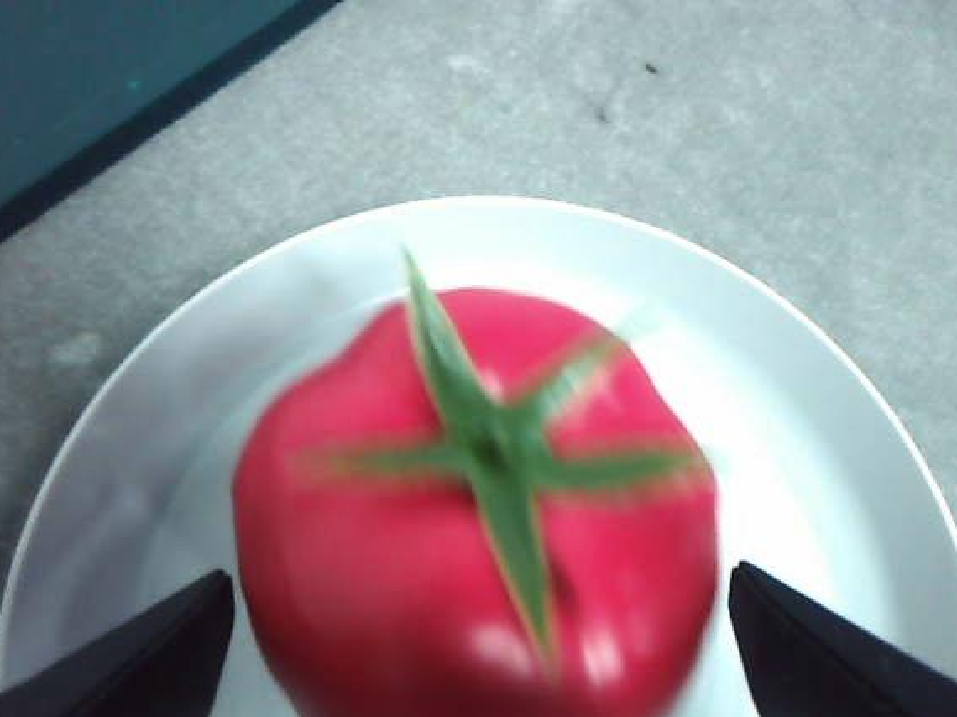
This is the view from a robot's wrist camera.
How do I reposition the tool tip sideways and up or down so it's aimed at the tomato seen at [481, 538] (centimetres)?
=> 0 cm to the left, then 2 cm up
Along the approach direction, how far must the gripper still advance to reach the plate seen at [808, 387] (centimetres)?
=> roughly 6 cm
right of the claw: the plate seen at [808, 387]? Answer yes or no.
=> yes
